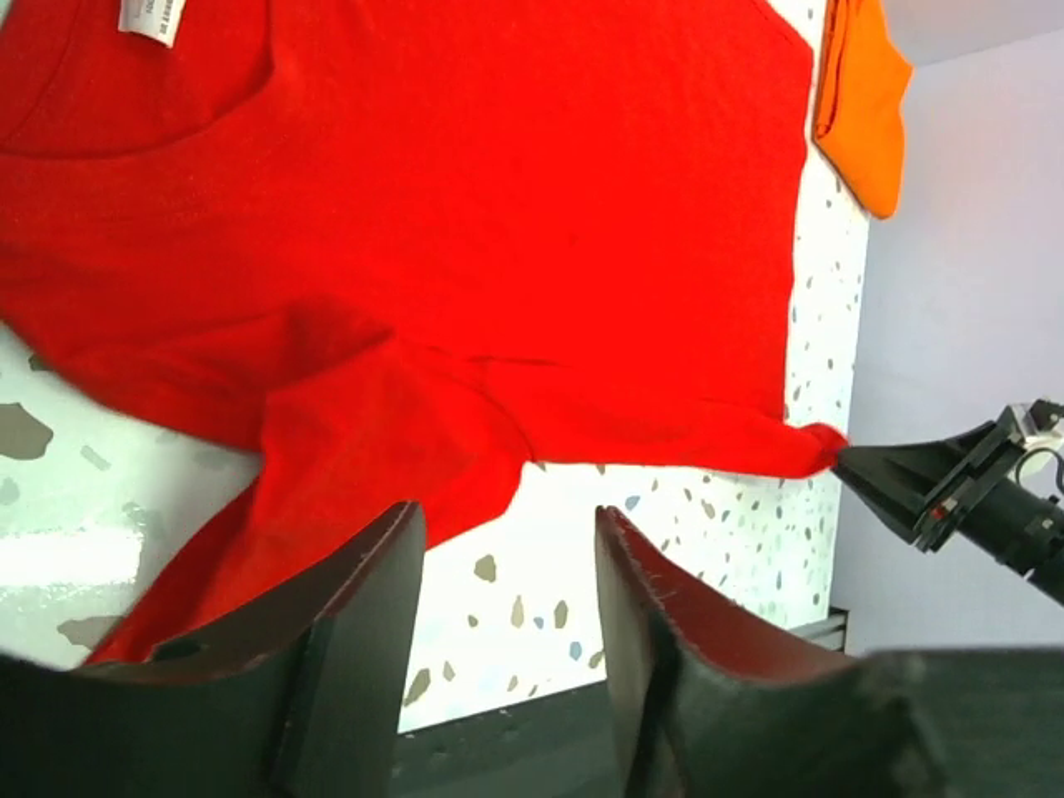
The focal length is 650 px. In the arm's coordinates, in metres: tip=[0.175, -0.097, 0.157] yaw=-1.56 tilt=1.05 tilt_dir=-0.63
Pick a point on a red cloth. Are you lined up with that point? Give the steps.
Red cloth: pixel (396, 248)
Spot straight below the gripper: (238, 446)
Gap right in the image ≈ 0.072 m
Gap up in the image ≈ 0.085 m
Image right, in the arm's axes = (cos(yaw), sin(yaw)) = (cos(-1.56), sin(-1.56)) = (0.011, -1.000)
Image up, in the arm's axes = (-sin(yaw), cos(yaw)) = (1.000, 0.011)
Move = gap right * image right + gap up * image up = 0.072 * (0.011, -1.000) + 0.085 * (1.000, 0.011) = (0.086, -0.071) m
New position = tip + move = (0.175, -0.097) + (0.086, -0.071) = (0.261, -0.168) m
Distance to move = sqrt(0.086^2 + (-0.071)^2) = 0.112 m
Lined up (within 0.02 m)? 0.112 >= 0.02, so no
